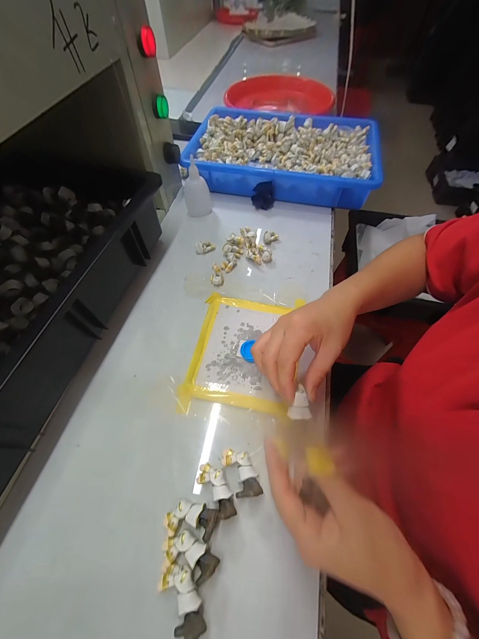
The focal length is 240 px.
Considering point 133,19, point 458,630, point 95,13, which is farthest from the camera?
point 133,19

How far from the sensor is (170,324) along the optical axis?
35.0 cm

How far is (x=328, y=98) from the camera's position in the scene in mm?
769

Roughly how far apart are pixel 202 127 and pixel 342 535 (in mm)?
697

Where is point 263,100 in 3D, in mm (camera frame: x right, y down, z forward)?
(79, -702, 785)

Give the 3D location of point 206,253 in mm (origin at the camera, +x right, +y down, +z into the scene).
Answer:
(-57, -112, 415)

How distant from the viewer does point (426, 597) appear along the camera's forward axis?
159 mm

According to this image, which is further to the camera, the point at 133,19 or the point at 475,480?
the point at 133,19

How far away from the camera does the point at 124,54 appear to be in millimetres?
294

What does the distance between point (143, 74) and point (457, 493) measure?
57.1 cm

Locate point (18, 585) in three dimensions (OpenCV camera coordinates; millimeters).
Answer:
(-188, 226, 208)

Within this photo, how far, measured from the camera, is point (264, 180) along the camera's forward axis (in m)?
0.452

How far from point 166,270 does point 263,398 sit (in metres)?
0.250

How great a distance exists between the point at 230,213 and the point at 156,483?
44.6 centimetres

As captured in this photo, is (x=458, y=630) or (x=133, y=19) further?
(x=133, y=19)

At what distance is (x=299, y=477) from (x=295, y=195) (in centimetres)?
45.6

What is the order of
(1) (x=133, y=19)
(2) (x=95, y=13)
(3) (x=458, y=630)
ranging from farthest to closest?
(1) (x=133, y=19), (2) (x=95, y=13), (3) (x=458, y=630)

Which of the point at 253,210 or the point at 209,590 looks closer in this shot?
the point at 209,590

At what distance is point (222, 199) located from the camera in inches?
19.51

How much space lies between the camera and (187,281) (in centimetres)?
38.9

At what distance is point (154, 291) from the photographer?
37.3 cm

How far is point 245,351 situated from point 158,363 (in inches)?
4.47

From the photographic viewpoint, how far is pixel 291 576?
21.8 cm
